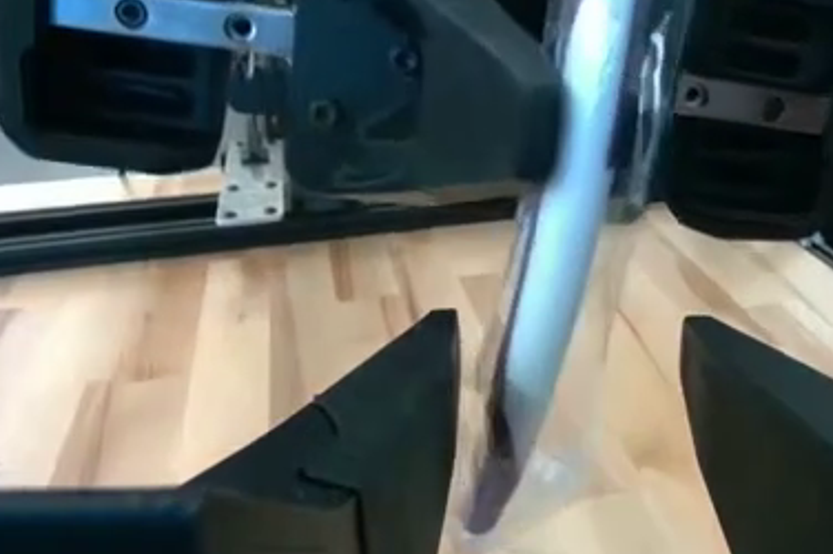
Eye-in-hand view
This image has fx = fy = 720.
Input: In the end effector frame, what up/down move lines me up with the wrapped toothbrush seen at (572, 145) (meters)?
Output: up 0.030 m
Input: Camera distance of the wrapped toothbrush seen at (572, 145) (meters)?
Output: 0.102 m
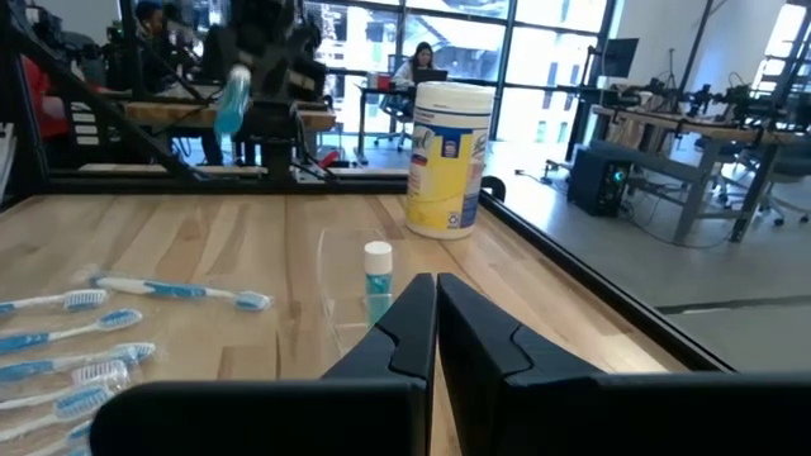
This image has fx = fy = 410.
Input: In the end effector frame, what up/down move lines me up with the holder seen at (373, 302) (meters)?
Output: down 0.130 m
Input: Camera distance of the holder (meters)?
Output: 0.351 m
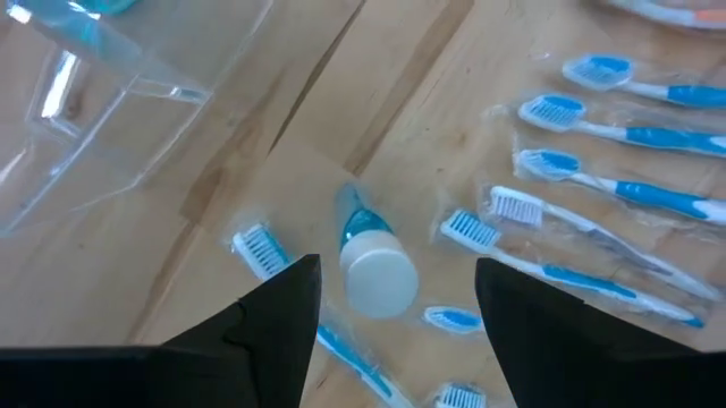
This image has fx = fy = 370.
Input: Camera distance of the white cap seen at (374, 270) (meters)?
Output: 0.106 m
